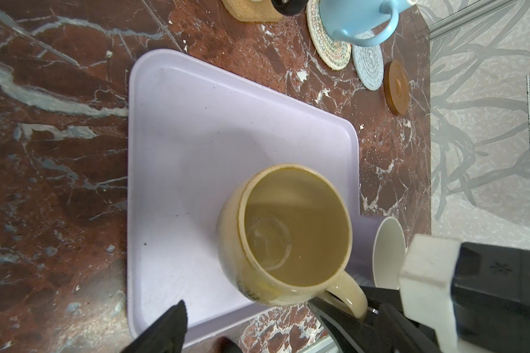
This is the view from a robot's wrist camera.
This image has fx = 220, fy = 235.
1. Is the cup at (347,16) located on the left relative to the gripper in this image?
no
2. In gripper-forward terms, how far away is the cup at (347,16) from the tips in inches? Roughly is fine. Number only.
11
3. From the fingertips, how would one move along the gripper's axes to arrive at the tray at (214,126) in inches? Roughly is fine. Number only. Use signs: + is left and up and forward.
(2, 2, 6)
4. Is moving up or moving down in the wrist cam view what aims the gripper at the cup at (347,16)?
up
